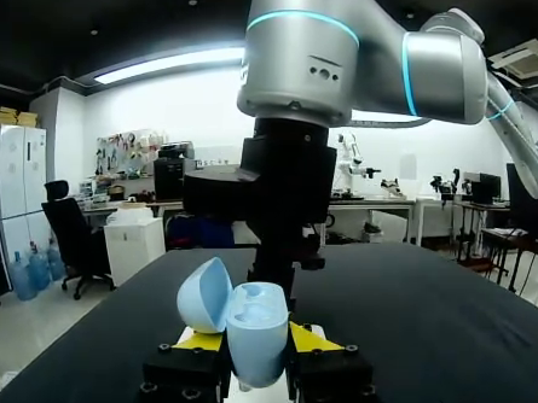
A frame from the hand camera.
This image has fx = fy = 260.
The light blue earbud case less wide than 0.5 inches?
no
